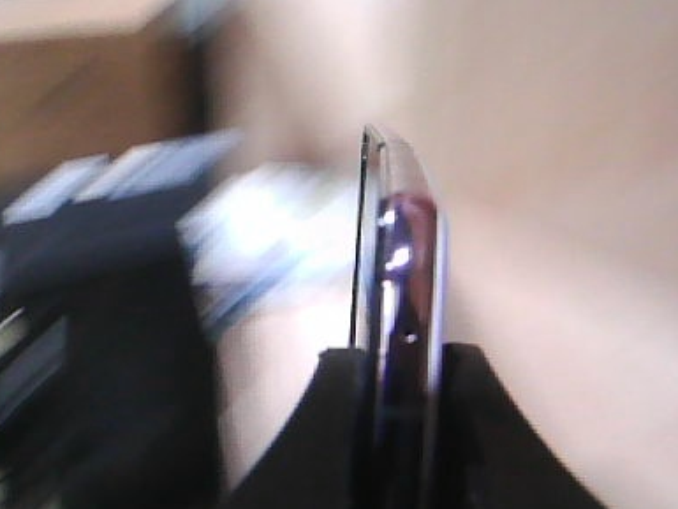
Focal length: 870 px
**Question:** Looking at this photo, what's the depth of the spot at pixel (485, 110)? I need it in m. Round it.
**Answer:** 0.38 m.

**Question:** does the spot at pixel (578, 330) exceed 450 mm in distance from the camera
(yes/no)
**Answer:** No.

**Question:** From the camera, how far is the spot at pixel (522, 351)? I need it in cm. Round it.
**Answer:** 33 cm.

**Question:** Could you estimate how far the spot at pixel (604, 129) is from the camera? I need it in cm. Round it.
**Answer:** 40 cm.

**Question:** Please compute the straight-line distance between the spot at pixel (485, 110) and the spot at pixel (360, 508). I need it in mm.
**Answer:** 315 mm.

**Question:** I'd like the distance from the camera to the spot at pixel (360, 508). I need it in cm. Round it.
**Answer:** 8 cm.

